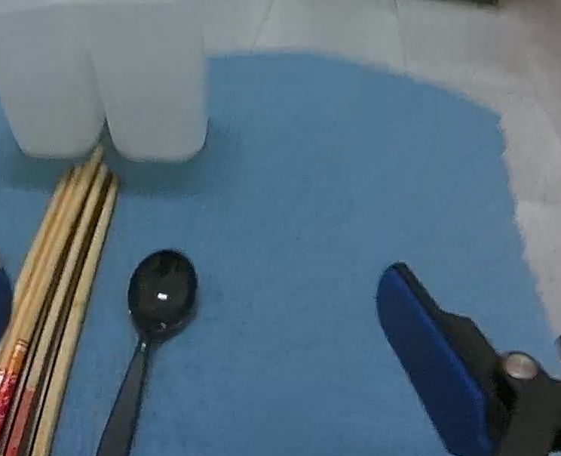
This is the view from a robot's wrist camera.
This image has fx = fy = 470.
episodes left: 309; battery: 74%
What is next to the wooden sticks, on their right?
The dark spoon is next to the sticks, on their right.
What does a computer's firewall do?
It filters network traffic to block unwanted connections.
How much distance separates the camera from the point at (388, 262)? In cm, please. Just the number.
26.3
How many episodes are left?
309 episodes
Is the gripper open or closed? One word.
Open
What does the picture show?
A dark spoon, a bunch of wooden sticks and whitish containers sit on a blue surface, with part of a black and blue gripper at the right.
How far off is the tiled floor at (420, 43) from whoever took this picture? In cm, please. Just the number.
143.4
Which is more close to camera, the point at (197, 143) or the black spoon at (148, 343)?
black spoon at (148, 343)
